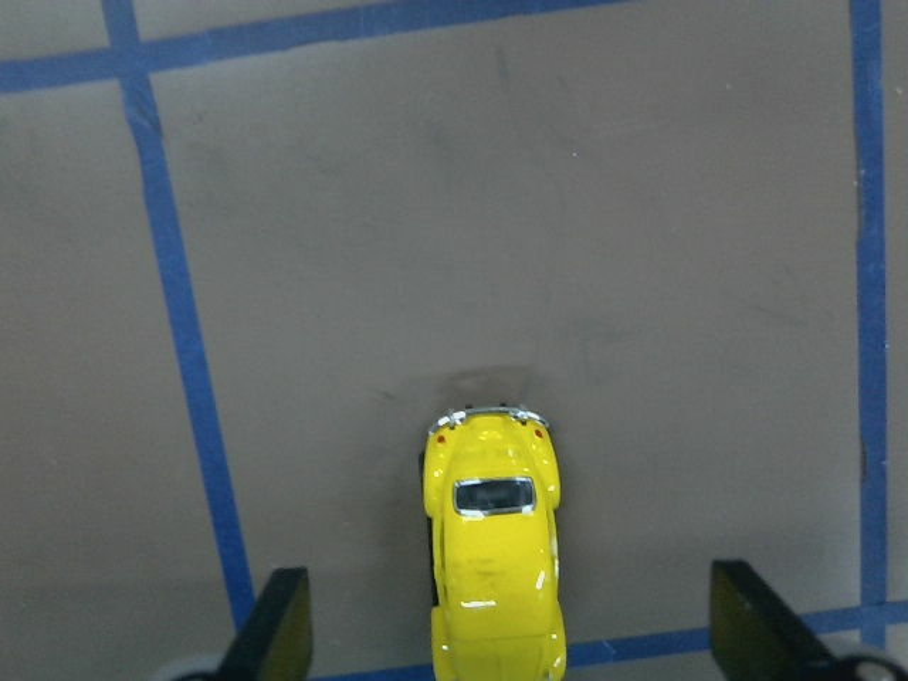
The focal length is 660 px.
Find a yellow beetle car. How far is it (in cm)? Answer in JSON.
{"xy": [490, 467], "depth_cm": 20.7}
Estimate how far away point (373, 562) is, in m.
0.246
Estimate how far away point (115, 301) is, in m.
0.227
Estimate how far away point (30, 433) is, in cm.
23.6
